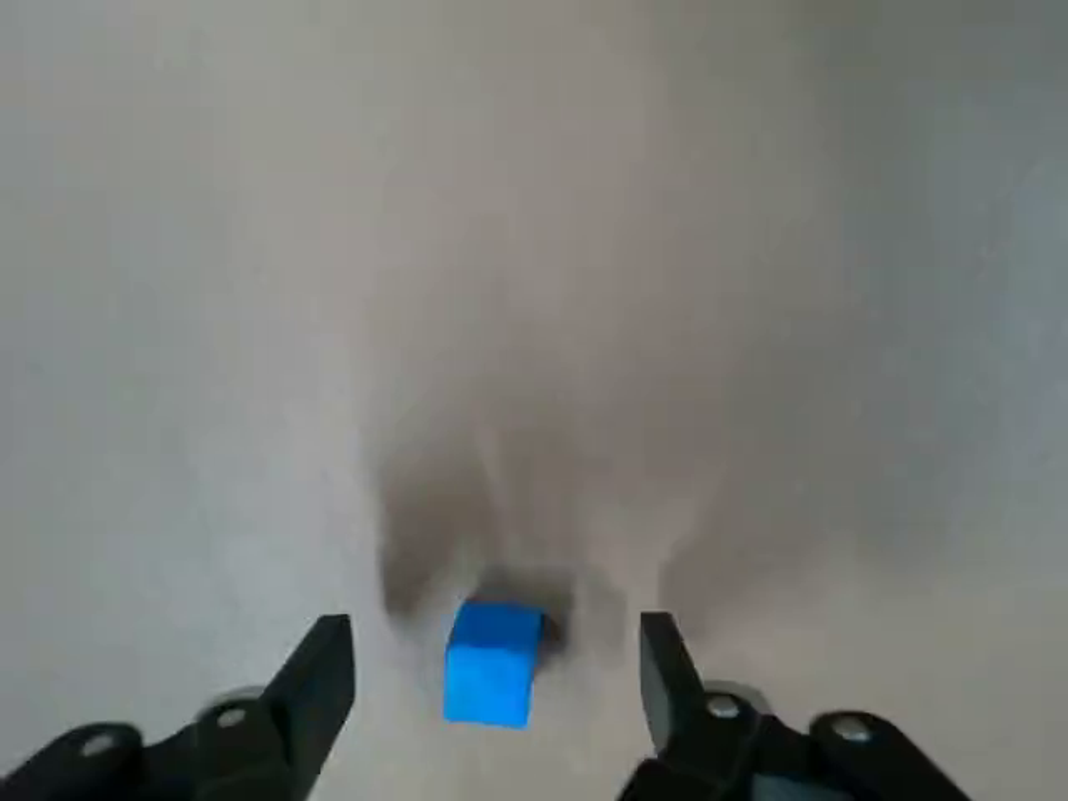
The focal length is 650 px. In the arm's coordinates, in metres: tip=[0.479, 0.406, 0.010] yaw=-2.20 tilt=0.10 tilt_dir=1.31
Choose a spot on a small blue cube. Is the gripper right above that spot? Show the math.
Small blue cube: at (493, 664)
Where the gripper would land: (500, 629)
Offset right in the picture ≈ 0.000 m
Offset up in the picture ≈ 0.003 m
Picture right, in the arm's axes = (cos(yaw), sin(yaw)) = (cos(-2.20), sin(-2.20)) = (-0.589, -0.808)
Picture up, in the arm's axes = (-sin(yaw), cos(yaw)) = (0.808, -0.589)
Move = offset right × picture right + offset up × picture up = 0.000 × (-0.589, -0.808) + 0.003 × (0.808, -0.589) = (0.002, -0.002) m
Target = tip + move = (0.479, 0.406) + (0.002, -0.002) = (0.481, 0.404) m
Distance to move = √(0.002² + (-0.002)²) = 0.003 m
Lined up (within 0.02 m)? 0.003 < 0.02, so yes
